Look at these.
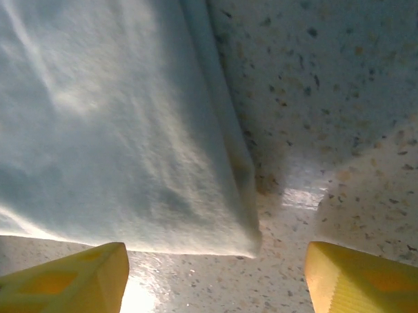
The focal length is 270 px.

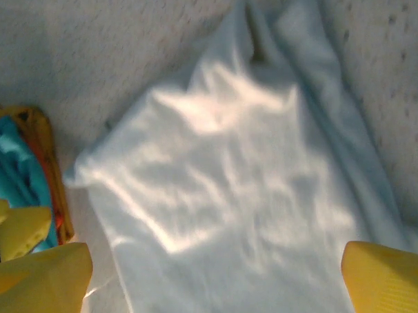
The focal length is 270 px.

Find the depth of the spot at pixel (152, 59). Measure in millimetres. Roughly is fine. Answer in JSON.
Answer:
{"answer_mm": 225}
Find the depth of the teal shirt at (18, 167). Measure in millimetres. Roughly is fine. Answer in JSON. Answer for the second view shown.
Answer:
{"answer_mm": 349}
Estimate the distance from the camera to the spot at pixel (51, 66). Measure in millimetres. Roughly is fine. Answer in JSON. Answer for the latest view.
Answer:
{"answer_mm": 327}
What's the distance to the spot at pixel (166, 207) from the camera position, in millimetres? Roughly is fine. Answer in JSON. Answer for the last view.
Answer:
{"answer_mm": 207}
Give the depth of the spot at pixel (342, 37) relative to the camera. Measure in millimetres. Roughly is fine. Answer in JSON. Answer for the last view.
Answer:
{"answer_mm": 140}
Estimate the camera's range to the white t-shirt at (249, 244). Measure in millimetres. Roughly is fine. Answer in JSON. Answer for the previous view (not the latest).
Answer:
{"answer_mm": 106}
